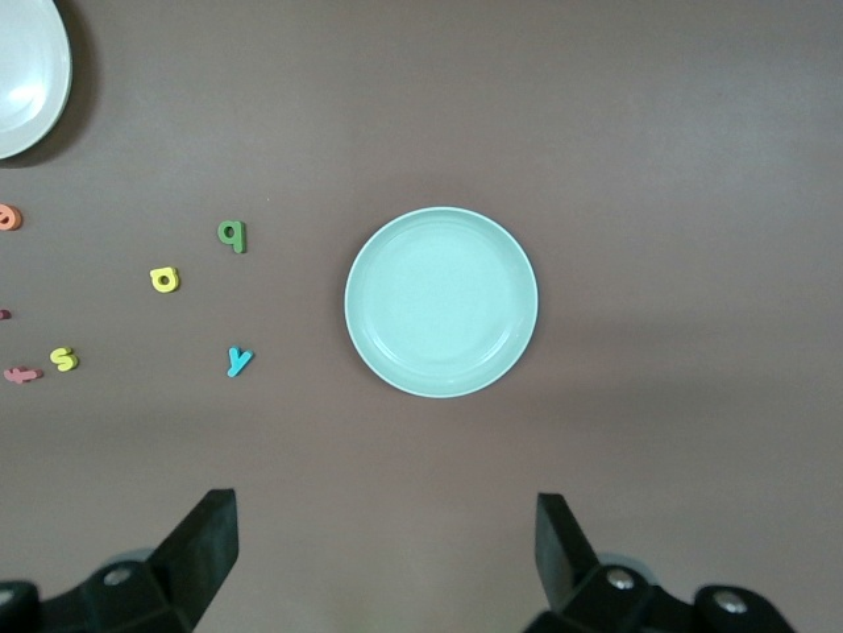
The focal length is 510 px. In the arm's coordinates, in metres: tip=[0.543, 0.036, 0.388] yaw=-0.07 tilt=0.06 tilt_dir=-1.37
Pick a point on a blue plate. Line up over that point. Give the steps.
Blue plate: pixel (440, 289)
Where the gripper would land: (405, 312)
Offset right in the picture ≈ 0.037 m
Offset up in the picture ≈ 0.025 m
Picture right, in the arm's axes = (cos(yaw), sin(yaw)) = (cos(-0.07), sin(-0.07)) = (0.998, -0.070)
Picture up, in the arm's axes = (-sin(yaw), cos(yaw)) = (0.070, 0.998)
Move = offset right · picture right + offset up · picture up = 0.037 · (0.998, -0.070) + 0.025 · (0.070, 0.998) = (0.039, 0.022) m
Goal = tip + move = (0.543, 0.036) + (0.039, 0.022) = (0.582, 0.058) m
Length of the move = √(0.039² + 0.022²) = 0.045 m
Lined up to begin with (within 0.02 m)? 0.045 ≥ 0.02, so no
